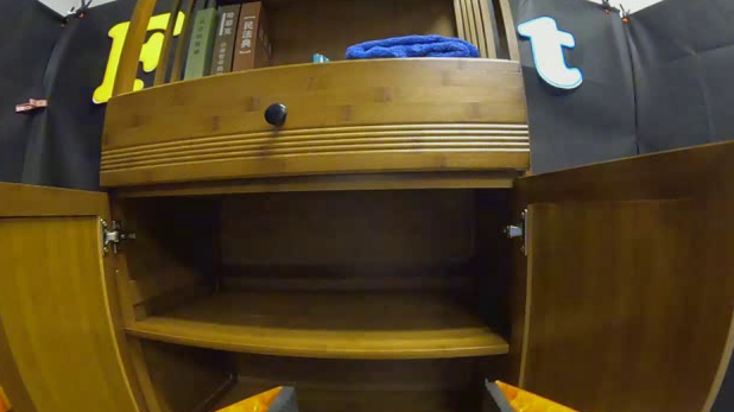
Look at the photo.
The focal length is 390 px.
what is distance of the bare inner shelf seen at <324, 335> to the camera
No need to be exact.
=> ~48 cm
what is distance of the spot at <468, 124> to the camera
No need to be exact.
=> ~40 cm
what is distance of the spot at <146, 254> to the camera
No need to be exact.
=> ~51 cm
what is distance of the dark knob seen at <273, 112> to the camera
No need to be exact.
=> ~40 cm
what is distance of the blue cloth seen at <413, 45> to the camera
No need to be exact.
=> ~50 cm
